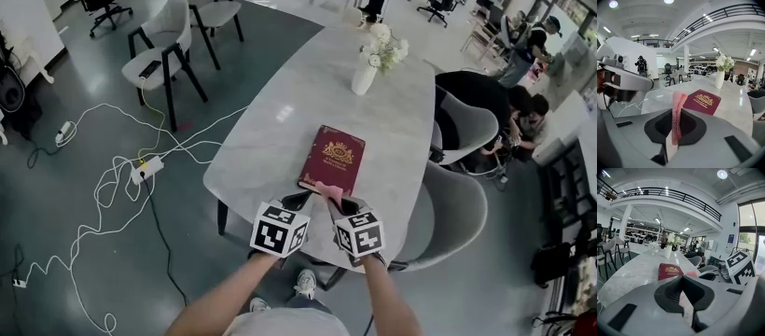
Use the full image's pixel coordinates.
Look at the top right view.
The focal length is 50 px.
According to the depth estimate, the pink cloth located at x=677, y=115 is 8 centimetres from the camera.
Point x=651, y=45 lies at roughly 354 centimetres from the camera.
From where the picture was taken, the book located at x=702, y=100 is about 23 centimetres away.
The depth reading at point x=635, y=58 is 221 centimetres.
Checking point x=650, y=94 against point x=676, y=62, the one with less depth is point x=650, y=94.
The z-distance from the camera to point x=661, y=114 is 7 centimetres.
